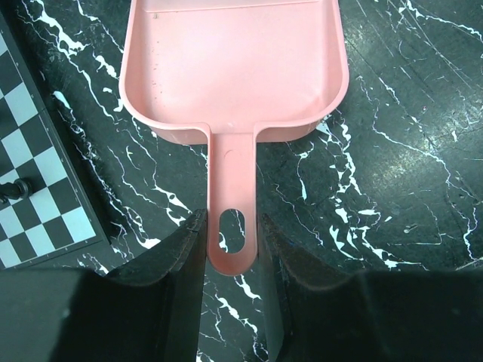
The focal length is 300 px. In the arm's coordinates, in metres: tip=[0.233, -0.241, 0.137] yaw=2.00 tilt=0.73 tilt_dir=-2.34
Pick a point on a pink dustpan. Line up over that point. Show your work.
Pink dustpan: pixel (227, 75)
Going straight down, the gripper lands at: (276, 177)
Offset right in the picture ≈ -0.013 m
Offset up in the picture ≈ 0.074 m
Picture right, in the arm's axes = (cos(yaw), sin(yaw)) = (cos(2.00), sin(2.00)) = (-0.416, 0.909)
Picture up, in the arm's axes = (-sin(yaw), cos(yaw)) = (-0.909, -0.416)
Move = offset right * picture right + offset up * picture up = -0.013 * (-0.416, 0.909) + 0.074 * (-0.909, -0.416) = (-0.062, -0.043) m
Goal = tip + move = (0.233, -0.241) + (-0.062, -0.043) = (0.171, -0.284) m
Distance to move = sqrt((-0.062)^2 + (-0.043)^2) = 0.075 m
Lined up already (within 0.02 m)? 0.075 >= 0.02, so no
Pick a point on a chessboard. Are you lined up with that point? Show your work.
Chessboard: pixel (53, 222)
Going straight down, the gripper lands at: (276, 177)
Offset right in the picture ≈ -0.257 m
Offset up in the picture ≈ -0.067 m
Picture right, in the arm's axes = (cos(yaw), sin(yaw)) = (cos(2.00), sin(2.00)) = (-0.416, 0.909)
Picture up, in the arm's axes = (-sin(yaw), cos(yaw)) = (-0.909, -0.416)
Move = offset right * picture right + offset up * picture up = -0.257 * (-0.416, 0.909) + (-0.067) * (-0.909, -0.416) = (0.168, -0.206) m
Goal = tip + move = (0.233, -0.241) + (0.168, -0.206) = (0.401, -0.447) m
Distance to move = sqrt(0.168^2 + (-0.206)^2) = 0.266 m
Lined up (within 0.02 m)? 0.266 >= 0.02, so no
